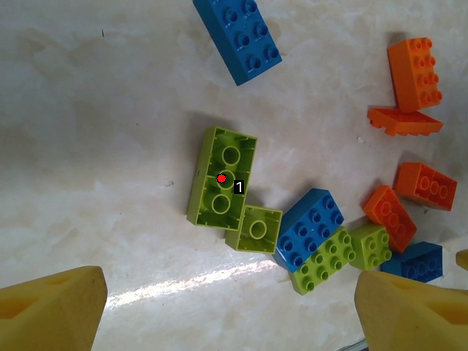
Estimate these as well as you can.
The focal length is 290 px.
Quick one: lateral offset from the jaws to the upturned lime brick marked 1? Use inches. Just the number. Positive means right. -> -0.3
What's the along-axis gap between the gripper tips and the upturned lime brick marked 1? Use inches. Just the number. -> 4.0
